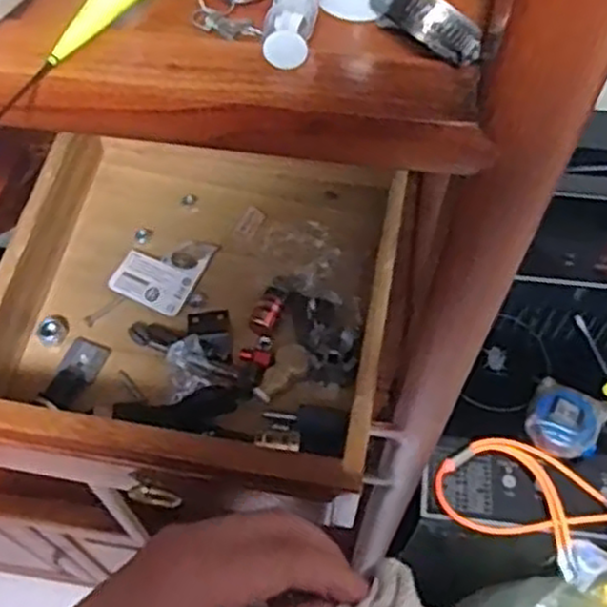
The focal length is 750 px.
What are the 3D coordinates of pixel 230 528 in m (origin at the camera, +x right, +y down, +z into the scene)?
(-0.031, 0.095, 0.317)

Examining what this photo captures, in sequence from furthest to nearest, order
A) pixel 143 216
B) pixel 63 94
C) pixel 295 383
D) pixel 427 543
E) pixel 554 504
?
pixel 427 543, pixel 554 504, pixel 143 216, pixel 295 383, pixel 63 94

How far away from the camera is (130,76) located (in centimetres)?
25.4

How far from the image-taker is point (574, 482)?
0.803 m

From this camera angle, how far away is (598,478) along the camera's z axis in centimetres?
81.7

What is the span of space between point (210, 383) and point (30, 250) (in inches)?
5.59

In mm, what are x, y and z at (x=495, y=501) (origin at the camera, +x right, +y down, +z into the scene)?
(205, 212, 805)

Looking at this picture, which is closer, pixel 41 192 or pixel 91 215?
pixel 41 192

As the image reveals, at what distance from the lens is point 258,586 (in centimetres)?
29.8

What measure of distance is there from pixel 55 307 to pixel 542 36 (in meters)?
0.384

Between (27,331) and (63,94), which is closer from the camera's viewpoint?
(63,94)

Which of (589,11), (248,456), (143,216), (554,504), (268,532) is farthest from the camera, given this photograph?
(554,504)

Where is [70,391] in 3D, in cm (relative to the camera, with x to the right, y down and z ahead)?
(-14.1, 5.3, 45.2)

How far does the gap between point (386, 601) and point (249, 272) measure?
254 mm

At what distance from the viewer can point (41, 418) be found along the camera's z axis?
398 mm

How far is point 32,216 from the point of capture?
474mm

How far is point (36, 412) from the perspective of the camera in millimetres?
399

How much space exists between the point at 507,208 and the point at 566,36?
79mm

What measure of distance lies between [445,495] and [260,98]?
64.2 centimetres

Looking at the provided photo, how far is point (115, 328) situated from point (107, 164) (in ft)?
0.456

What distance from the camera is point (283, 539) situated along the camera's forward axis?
32.1cm

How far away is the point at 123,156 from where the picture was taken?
1.837 ft

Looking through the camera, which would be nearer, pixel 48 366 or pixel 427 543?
pixel 48 366
